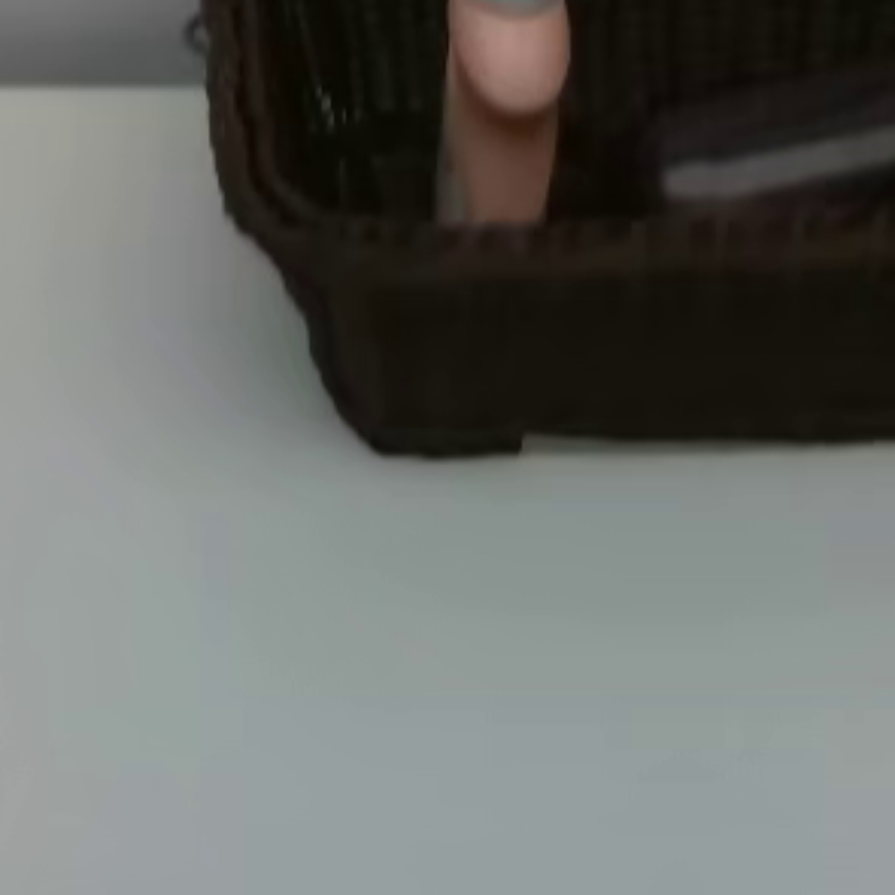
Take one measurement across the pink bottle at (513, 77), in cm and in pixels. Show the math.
True size ≈ 3.1 cm
Opposite edges: (448, 73), (563, 81)
Size in the image = √((563 − 448)² + (81 − 73)²) = 115 px
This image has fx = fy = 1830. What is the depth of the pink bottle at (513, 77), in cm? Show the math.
Depth = focal length × true size / size in the image = 1830 × 3.1 / 115 = 49.3 cm
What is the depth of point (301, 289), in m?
0.481
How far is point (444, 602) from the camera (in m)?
0.508
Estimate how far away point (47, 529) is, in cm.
51.6
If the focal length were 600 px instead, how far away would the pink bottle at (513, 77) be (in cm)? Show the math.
Depth = focal length × true size / size in the image = 600 × 3.1 / 115 = 16.2 cm
